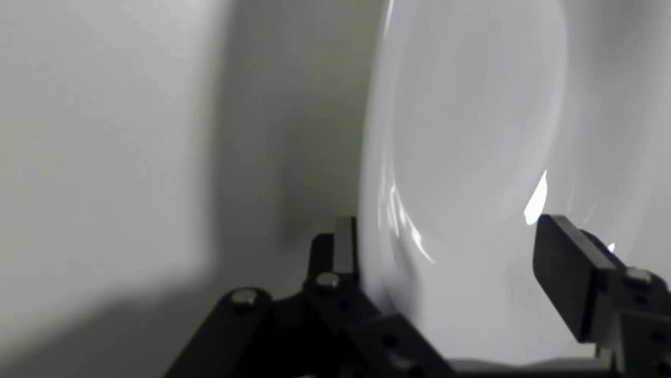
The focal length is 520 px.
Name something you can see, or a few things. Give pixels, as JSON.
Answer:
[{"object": "white plate", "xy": [478, 85]}]

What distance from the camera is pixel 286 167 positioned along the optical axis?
154mm

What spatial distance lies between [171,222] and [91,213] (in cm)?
2.0

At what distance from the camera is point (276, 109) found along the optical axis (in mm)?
147

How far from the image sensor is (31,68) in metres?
0.106

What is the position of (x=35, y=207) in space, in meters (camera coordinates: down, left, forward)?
(0.004, 0.064, 0.113)

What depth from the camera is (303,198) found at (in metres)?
0.161

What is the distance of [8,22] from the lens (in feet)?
0.335

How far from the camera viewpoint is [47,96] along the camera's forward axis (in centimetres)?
10.9

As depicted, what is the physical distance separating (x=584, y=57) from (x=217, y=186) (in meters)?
0.173

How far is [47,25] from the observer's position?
0.106 meters

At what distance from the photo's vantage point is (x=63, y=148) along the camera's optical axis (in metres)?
0.114

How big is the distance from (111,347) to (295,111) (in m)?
0.079

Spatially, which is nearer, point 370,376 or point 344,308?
point 370,376

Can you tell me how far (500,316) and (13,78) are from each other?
0.199 meters

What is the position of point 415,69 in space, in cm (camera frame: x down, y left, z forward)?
(-4.1, -2.7, 17.4)

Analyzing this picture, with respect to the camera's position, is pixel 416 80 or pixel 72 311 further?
pixel 416 80

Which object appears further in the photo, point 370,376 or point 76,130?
point 76,130
